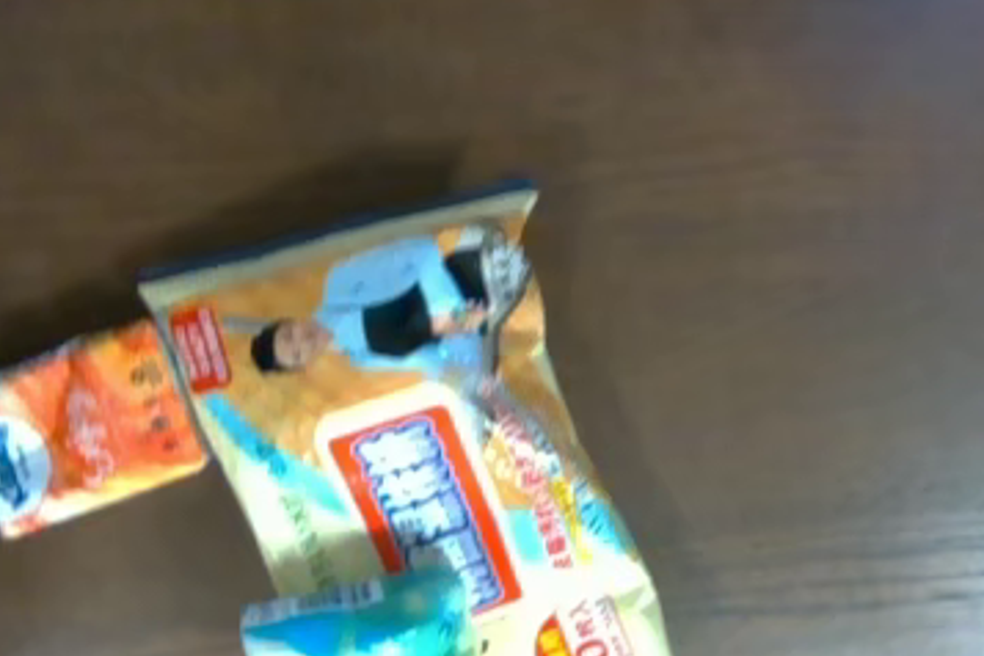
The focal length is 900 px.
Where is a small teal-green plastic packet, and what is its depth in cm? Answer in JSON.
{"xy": [362, 649], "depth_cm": 28.7}
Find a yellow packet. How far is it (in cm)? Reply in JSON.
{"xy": [356, 337], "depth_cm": 28.9}
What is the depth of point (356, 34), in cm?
31.4
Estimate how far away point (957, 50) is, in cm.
33.3
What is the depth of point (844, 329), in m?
0.346
